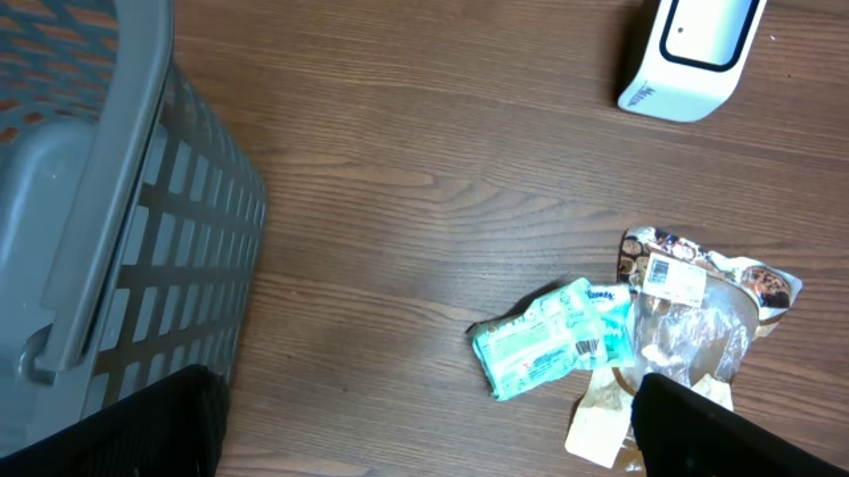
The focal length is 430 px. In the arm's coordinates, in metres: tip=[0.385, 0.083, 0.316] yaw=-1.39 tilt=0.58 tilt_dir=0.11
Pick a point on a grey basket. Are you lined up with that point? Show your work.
Grey basket: pixel (134, 187)
Spot straight below the gripper: (408, 314)
Gap right in the image: about -0.103 m
Gap up in the image: about 0.058 m
Image right, in the arm's axes = (cos(yaw), sin(yaw)) = (cos(-1.39), sin(-1.39)) = (0.180, -0.984)
Image up, in the arm's axes = (-sin(yaw), cos(yaw)) = (0.984, 0.180)
Move = gap right * image right + gap up * image up = -0.103 * (0.180, -0.984) + 0.058 * (0.984, 0.180) = (0.039, 0.112) m
New position = tip + move = (0.385, 0.083) + (0.039, 0.112) = (0.424, 0.195) m
Distance to move = sqrt(0.039^2 + 0.112^2) = 0.119 m
Lined up (within 0.02 m)? 0.119 >= 0.02, so no
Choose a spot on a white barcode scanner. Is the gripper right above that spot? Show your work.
White barcode scanner: pixel (682, 85)
Spot straight below the gripper: (408, 314)
Gap right in the image: about 0.240 m
Gap up in the image: about 0.208 m
Image right, in the arm's axes = (cos(yaw), sin(yaw)) = (cos(-1.39), sin(-1.39)) = (0.180, -0.984)
Image up, in the arm's axes = (-sin(yaw), cos(yaw)) = (0.984, 0.180)
Move = gap right * image right + gap up * image up = 0.240 * (0.180, -0.984) + 0.208 * (0.984, 0.180) = (0.248, -0.199) m
New position = tip + move = (0.385, 0.083) + (0.248, -0.199) = (0.633, -0.116) m
Distance to move = sqrt(0.248^2 + (-0.199)^2) = 0.318 m
Lined up (within 0.02 m)? 0.318 >= 0.02, so no
